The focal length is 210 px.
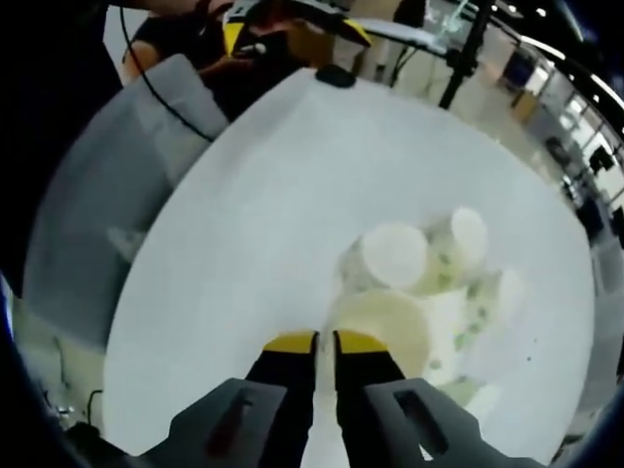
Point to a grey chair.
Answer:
(104,205)

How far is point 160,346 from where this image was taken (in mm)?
169

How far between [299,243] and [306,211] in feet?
0.136

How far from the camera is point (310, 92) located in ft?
1.183

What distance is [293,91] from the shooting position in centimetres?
36.1

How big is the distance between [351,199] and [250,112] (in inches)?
9.89

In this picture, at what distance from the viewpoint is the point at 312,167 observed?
272 mm

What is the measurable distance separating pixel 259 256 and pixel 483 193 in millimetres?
370

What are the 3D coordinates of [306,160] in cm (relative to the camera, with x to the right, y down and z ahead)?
(-0.8, -10.1, 27.7)

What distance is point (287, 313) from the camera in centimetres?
19.6

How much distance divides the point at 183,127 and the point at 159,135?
4.2cm

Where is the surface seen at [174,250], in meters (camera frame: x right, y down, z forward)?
(-0.169, 0.019, 0.218)

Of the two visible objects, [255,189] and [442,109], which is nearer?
[255,189]

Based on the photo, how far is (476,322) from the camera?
5.55 inches

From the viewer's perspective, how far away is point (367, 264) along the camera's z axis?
13.3cm

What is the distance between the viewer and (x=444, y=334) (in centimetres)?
13.1

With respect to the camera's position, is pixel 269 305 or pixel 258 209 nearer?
pixel 269 305

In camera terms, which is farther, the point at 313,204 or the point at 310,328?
the point at 313,204
